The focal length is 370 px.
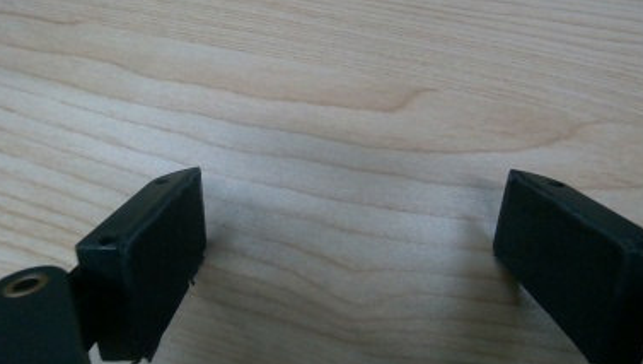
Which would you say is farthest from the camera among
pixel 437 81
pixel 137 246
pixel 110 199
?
pixel 437 81

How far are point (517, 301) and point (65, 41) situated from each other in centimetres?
17.6

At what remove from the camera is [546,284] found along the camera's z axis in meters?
0.077

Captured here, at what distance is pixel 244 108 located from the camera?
0.409ft

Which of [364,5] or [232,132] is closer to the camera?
[232,132]

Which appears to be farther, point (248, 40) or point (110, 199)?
point (248, 40)

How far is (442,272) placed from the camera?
0.336 ft

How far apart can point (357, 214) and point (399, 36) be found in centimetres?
7.4

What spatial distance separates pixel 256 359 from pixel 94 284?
0.153 ft

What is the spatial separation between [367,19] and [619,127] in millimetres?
95

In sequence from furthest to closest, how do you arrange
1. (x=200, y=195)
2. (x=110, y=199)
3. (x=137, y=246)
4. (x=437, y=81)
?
(x=437, y=81) → (x=110, y=199) → (x=200, y=195) → (x=137, y=246)

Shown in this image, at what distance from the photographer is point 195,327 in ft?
0.312

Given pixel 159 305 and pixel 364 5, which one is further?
pixel 364 5

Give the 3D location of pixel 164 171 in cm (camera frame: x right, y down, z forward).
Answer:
(-4.9, -0.3, 11.4)

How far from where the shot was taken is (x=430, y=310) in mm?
98

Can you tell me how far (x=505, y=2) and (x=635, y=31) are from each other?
49 millimetres

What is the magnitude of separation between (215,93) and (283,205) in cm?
4.9

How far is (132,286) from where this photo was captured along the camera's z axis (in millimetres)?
62

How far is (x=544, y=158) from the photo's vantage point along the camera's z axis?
0.389ft

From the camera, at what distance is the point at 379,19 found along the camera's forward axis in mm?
144

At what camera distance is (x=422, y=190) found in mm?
113

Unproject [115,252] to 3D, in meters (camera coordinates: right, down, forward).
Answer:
(-0.033, 0.011, 0.059)

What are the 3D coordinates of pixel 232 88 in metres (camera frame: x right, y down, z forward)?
(-0.031, -0.033, 0.129)
